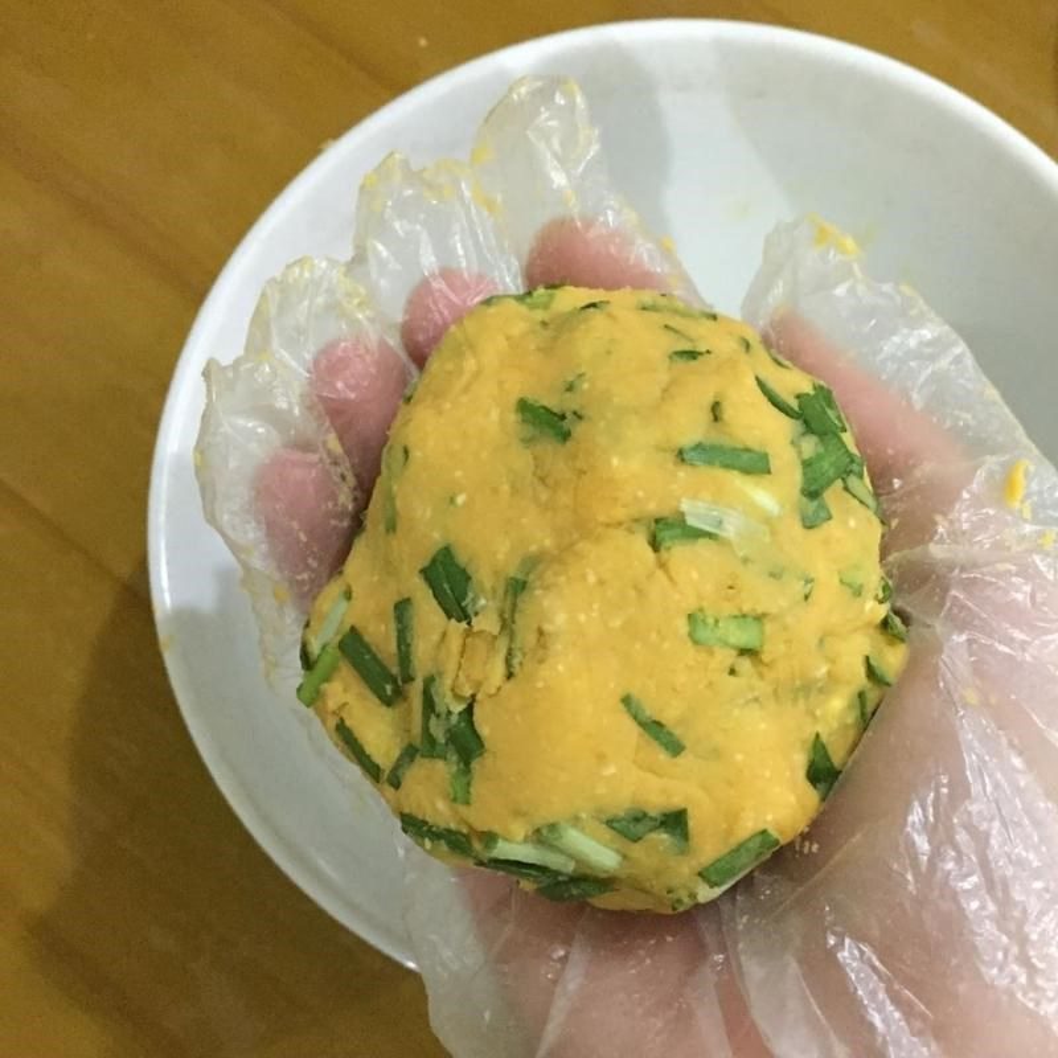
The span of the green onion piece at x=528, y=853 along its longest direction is 0.6 in.
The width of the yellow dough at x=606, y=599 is 3.5 in.
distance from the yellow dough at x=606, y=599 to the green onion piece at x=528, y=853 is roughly 1.5 in
